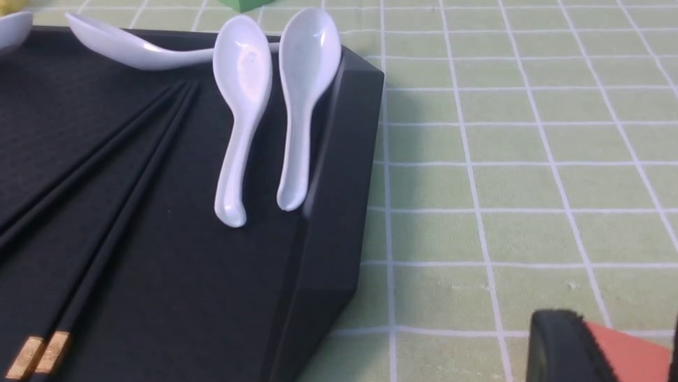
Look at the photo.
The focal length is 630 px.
At what distance from the camera does the spot at (492, 296) appear? Answer: About 31.5 centimetres
How far off is the spot at (489, 231) from whoever took this picture? Answer: About 35.0 centimetres
does the camera sit more than 100 centimetres from the spot at (477, 123) Answer: No
Checking: how far is the spot at (496, 275) from my camera right now? Answer: About 32.5 centimetres
How much is the distance from the spot at (492, 296) to the spot at (489, 231)? Answer: About 4.7 centimetres
At what distance from the camera does the spot at (461, 217) appear? Answer: About 36.0 centimetres
At what distance from the camera does the spot at (305, 144) appear? Answer: About 37.8 centimetres
Tell me how far into the scene the spot at (208, 226) sits, measured from the camera. Answer: About 34.7 centimetres
